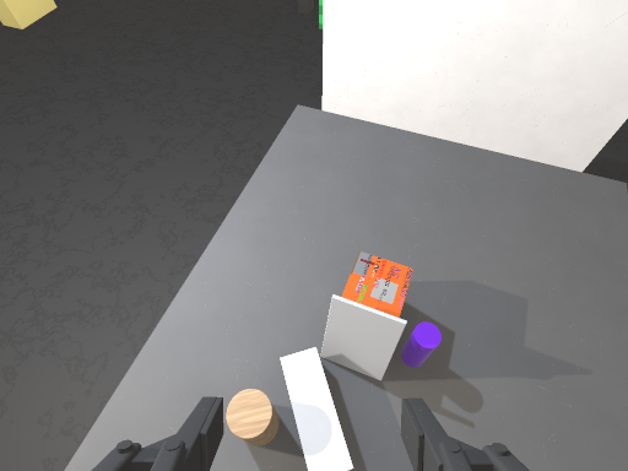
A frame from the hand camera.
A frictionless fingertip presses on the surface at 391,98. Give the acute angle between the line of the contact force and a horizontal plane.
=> 0°
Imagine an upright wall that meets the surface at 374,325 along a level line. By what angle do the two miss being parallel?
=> 15°
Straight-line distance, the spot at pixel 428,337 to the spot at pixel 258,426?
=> 174 mm
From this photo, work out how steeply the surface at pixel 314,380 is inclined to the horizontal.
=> 0°
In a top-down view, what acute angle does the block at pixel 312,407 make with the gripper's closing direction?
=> 73°
